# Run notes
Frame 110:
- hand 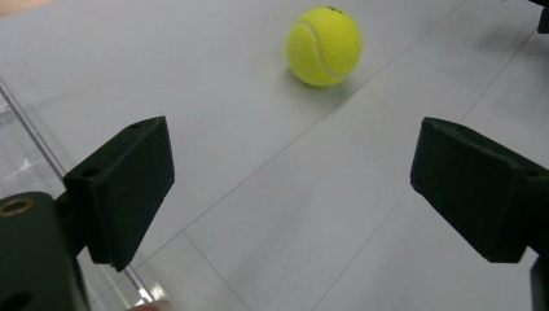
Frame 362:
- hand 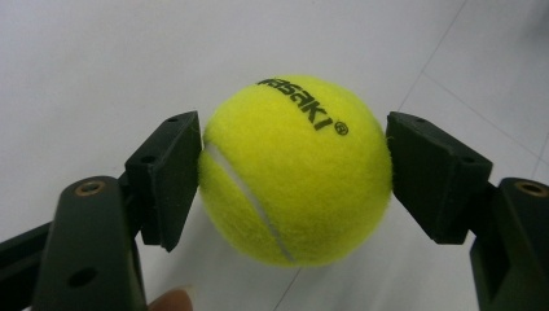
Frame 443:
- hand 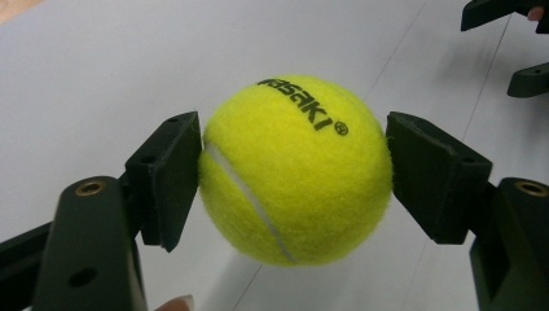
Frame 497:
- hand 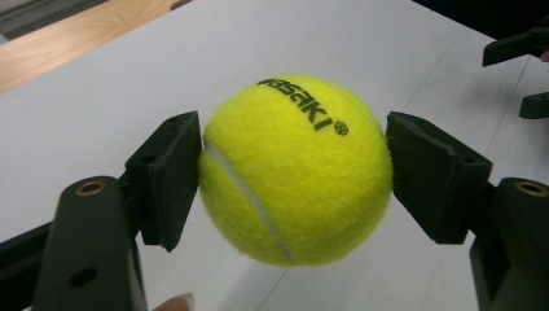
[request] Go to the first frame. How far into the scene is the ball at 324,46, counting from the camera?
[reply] roughly 222 mm
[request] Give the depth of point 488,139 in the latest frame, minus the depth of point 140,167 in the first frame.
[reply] 225 mm
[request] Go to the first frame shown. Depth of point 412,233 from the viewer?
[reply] roughly 201 mm
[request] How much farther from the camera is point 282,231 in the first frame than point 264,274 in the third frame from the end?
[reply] 59 mm
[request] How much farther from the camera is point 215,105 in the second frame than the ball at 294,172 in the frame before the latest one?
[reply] 84 mm
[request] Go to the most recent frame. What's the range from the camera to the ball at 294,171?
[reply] roughly 66 mm
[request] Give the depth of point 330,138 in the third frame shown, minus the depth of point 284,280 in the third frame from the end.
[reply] -66 mm
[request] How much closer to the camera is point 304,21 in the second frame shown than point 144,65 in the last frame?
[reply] 126 mm
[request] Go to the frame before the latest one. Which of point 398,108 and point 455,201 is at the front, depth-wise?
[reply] point 455,201
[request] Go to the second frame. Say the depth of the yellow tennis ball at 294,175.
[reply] roughly 66 mm
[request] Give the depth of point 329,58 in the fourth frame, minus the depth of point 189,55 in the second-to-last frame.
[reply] 88 mm
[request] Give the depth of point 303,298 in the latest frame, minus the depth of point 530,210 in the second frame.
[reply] 135 mm
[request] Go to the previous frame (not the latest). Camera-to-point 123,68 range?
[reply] roughly 238 mm
